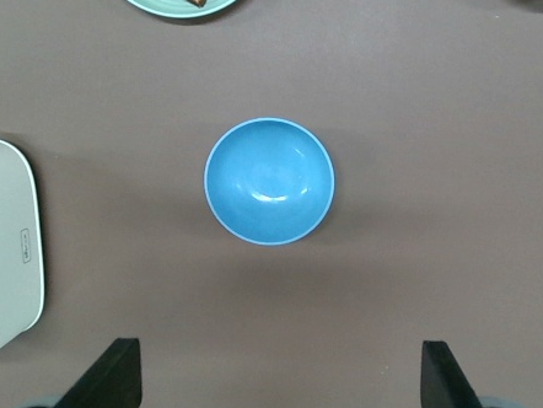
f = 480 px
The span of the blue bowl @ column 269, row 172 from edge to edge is 5.4 inches.
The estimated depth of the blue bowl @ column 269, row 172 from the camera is 21.1 inches.
